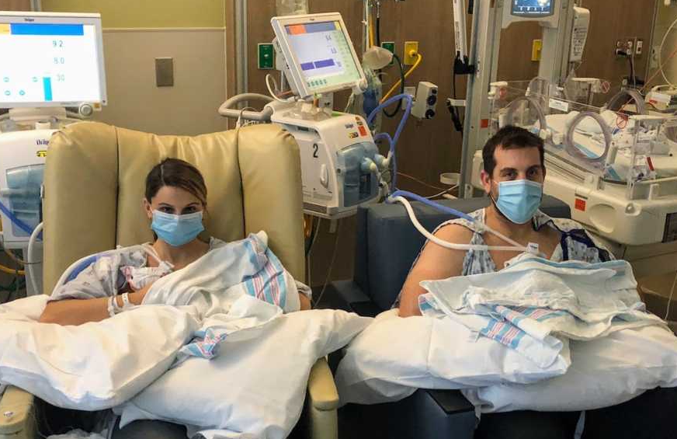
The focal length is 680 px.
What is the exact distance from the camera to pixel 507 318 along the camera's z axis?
1.57m

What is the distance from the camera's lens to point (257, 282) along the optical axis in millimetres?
1802

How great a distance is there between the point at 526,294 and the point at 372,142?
1.01m

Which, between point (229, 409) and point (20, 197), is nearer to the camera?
point (229, 409)

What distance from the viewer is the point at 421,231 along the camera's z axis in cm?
190

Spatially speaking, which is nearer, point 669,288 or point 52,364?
point 52,364

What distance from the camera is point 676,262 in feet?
8.13

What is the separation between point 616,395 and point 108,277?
49.6 inches

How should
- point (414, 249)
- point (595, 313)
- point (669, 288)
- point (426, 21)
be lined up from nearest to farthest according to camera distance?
point (595, 313) → point (414, 249) → point (669, 288) → point (426, 21)

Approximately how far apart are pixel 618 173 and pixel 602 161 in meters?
0.08

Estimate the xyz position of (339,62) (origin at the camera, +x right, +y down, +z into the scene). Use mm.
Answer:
(4, -585, 2549)

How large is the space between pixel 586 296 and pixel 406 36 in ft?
6.45

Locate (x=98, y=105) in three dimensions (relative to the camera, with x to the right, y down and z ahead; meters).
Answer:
(-0.83, -0.40, 2.37)

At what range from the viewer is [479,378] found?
4.93 ft

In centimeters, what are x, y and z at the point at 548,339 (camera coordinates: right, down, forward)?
(46, 26, 149)

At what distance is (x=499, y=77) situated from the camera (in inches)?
146

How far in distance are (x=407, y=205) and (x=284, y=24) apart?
831mm

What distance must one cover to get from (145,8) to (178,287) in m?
1.69

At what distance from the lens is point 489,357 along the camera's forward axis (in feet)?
4.94

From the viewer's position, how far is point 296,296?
1.81m

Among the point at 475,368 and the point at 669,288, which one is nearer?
the point at 475,368

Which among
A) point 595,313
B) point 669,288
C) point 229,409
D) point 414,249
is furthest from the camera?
point 669,288

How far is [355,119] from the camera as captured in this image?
8.17ft
